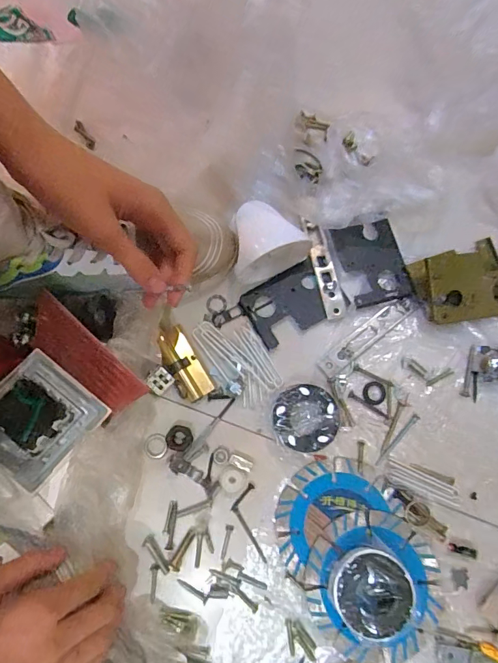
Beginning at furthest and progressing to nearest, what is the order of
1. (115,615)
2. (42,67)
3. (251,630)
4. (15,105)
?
1. (42,67)
2. (251,630)
3. (115,615)
4. (15,105)

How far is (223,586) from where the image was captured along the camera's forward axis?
0.351 meters

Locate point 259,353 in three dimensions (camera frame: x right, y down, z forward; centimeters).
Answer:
(1.0, 2.0, 38.8)

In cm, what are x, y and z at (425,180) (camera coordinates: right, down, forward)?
(14.7, -12.6, 34.9)

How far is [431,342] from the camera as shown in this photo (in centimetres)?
39.1

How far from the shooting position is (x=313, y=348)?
0.389m

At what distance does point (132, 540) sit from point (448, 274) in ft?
1.201

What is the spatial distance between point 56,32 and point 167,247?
21.5 centimetres

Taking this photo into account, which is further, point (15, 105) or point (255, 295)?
point (255, 295)

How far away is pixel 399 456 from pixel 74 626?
0.279 m

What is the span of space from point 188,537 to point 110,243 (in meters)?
0.251

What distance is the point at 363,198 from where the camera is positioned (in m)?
0.375

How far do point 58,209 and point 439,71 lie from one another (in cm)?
37.7

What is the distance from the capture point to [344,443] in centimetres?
37.3

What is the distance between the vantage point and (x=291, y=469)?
36.9cm

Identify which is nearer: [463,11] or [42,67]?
[463,11]

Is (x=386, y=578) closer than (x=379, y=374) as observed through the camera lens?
Yes

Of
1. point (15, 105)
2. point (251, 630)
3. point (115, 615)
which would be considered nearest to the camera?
point (15, 105)

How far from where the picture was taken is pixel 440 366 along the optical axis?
1.265 ft

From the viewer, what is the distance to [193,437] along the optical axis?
0.378 metres

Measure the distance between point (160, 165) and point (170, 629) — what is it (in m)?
0.395

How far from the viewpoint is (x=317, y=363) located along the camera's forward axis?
1.264 ft

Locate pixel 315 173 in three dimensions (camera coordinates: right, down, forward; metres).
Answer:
(0.066, -0.158, 0.419)
